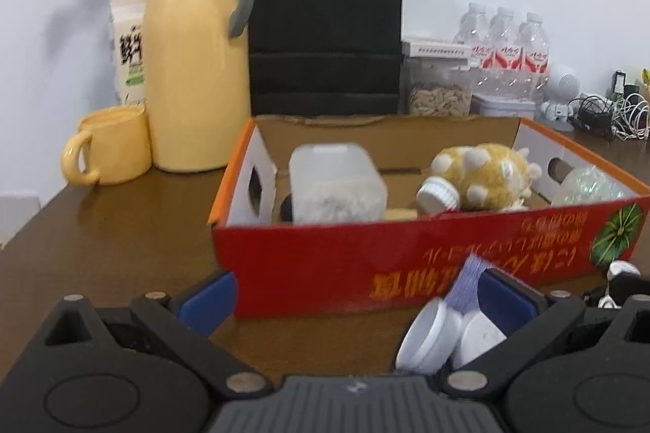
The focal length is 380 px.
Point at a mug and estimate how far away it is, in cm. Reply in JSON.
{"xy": [111, 144], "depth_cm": 37.7}
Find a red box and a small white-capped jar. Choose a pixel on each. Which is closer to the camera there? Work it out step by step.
Red box: pixel (411, 245), depth ≈ 20.9 cm
Small white-capped jar: pixel (436, 195), depth ≈ 32.0 cm
Compare the depths: 20.9 < 32.0
Closer to the camera: red box
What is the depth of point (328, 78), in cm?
55.6
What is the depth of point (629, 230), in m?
0.247
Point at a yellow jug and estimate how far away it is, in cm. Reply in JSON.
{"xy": [198, 68], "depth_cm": 39.0}
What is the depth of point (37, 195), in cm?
66.0
